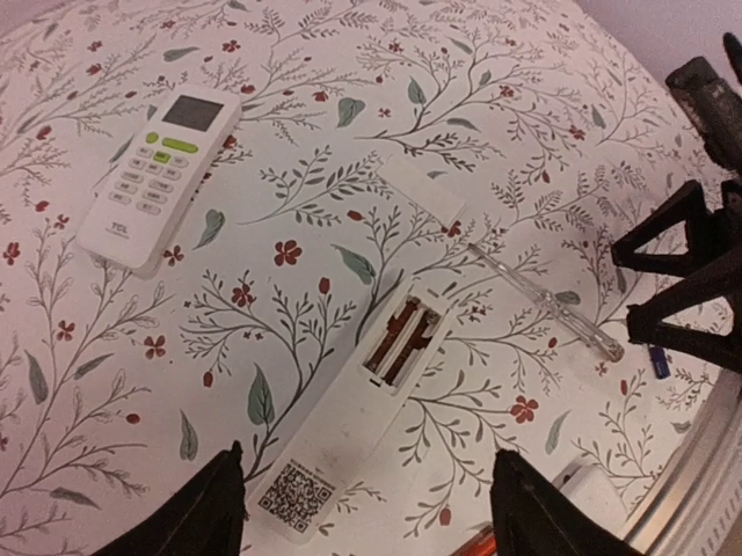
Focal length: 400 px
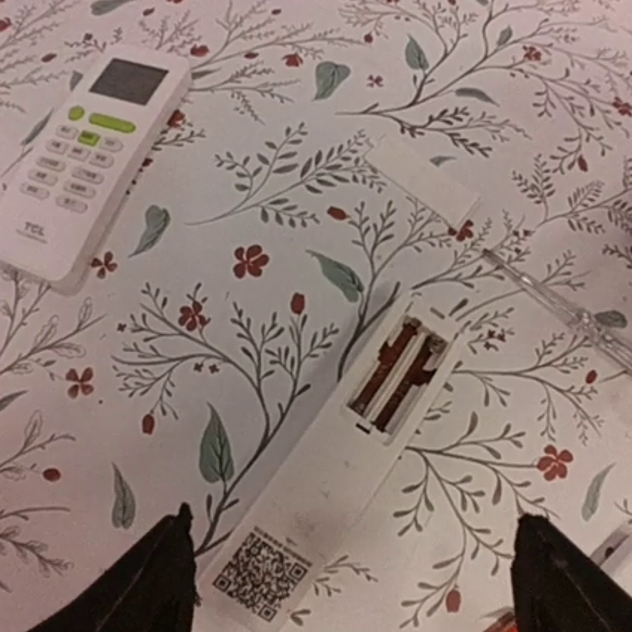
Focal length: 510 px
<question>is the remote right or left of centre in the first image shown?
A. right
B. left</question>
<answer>B</answer>
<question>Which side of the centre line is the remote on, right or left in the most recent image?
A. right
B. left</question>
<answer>B</answer>
